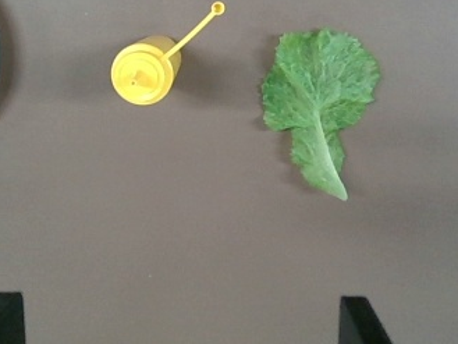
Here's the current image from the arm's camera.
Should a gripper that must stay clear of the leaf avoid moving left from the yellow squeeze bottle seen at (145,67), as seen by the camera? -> no
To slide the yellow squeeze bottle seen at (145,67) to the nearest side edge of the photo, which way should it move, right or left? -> left
